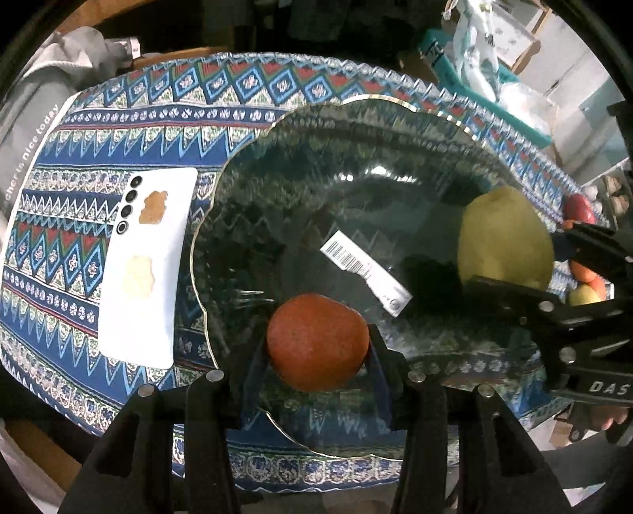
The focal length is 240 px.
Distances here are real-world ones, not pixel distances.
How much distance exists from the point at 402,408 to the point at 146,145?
27.6 cm

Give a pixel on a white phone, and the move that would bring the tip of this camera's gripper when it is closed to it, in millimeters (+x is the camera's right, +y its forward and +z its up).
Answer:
[146,265], offset (-125, 19, 36)

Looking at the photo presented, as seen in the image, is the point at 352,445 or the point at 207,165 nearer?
the point at 352,445

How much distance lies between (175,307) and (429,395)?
16.1cm

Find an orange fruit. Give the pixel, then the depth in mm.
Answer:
(316,342), 91 mm

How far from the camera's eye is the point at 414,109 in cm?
15.2

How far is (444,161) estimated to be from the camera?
6.79 inches

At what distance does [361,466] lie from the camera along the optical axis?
0.13 meters

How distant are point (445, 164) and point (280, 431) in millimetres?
241

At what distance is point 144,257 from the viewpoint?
150 mm

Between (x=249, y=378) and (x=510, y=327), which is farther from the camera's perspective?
(x=510, y=327)

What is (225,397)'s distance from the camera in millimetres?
68

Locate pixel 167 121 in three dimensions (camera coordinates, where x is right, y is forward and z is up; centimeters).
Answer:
(-14.8, 17.7, 14.5)

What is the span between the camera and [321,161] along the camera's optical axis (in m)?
0.18

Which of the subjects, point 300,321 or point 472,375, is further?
point 472,375

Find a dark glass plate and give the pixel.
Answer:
[356, 131]

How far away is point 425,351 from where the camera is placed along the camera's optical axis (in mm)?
165

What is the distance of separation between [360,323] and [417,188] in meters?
0.14

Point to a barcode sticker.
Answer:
(364, 272)

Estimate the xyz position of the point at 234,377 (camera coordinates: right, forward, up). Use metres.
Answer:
(-0.027, 0.074, -0.038)

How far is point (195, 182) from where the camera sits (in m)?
0.17

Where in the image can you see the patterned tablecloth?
(71,245)
